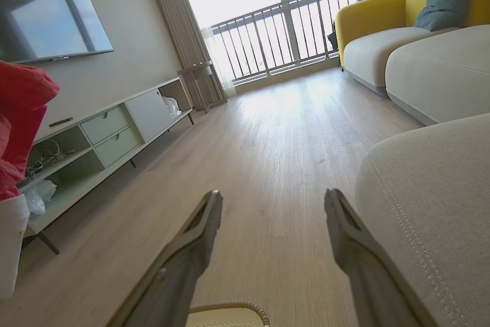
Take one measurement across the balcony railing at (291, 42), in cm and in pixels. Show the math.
Physical size ≈ 77.4 cm
Opposite edges: (279, 3), (299, 65)
Apparent size = √((299 - 279)² + (65 - 3)²) = 65 px
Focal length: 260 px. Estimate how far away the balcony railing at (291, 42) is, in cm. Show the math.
Distance from the camera = focal length × physical size / apparent size = 260 × 77.4 / 65 = 309.6 cm
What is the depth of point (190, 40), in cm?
299.9
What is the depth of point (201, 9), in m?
3.039
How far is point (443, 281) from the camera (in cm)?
23.9
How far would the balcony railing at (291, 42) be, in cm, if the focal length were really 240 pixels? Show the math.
Distance from the camera = focal length × physical size / apparent size = 240 × 77.4 / 65 = 285.8 cm
